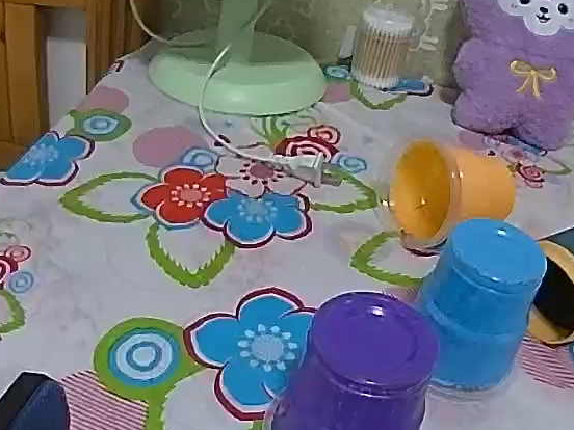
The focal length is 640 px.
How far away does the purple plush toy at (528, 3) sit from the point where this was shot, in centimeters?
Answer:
57.2 cm
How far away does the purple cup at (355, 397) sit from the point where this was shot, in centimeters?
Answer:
23.7 cm
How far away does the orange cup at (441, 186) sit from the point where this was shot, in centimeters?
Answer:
43.9 cm
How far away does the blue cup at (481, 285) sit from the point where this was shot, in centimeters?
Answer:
29.9 cm
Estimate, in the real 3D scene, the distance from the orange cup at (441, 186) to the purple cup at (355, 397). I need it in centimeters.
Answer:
22.9 cm
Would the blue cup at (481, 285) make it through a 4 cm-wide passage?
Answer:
no
